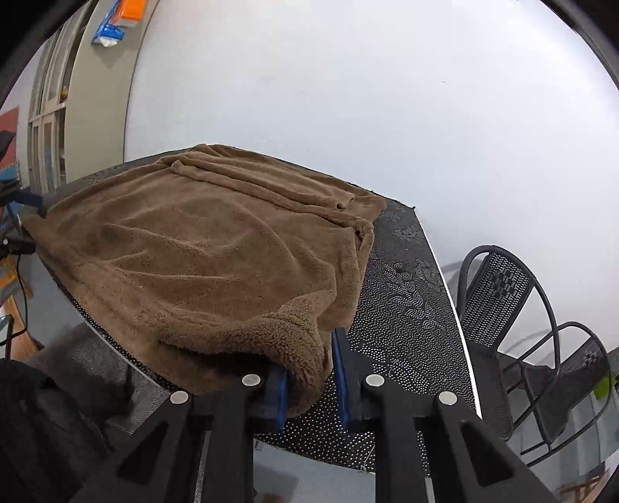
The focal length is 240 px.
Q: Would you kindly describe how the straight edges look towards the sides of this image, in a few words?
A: Curved by wide-angle distortion
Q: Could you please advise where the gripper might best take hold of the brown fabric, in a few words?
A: By the raised fold near the jaws
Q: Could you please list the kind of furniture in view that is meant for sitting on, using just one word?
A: Chairs
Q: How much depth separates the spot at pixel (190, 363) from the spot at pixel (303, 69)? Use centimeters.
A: 45.4 cm.
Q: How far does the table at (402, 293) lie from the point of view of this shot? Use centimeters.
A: 28.9 cm.
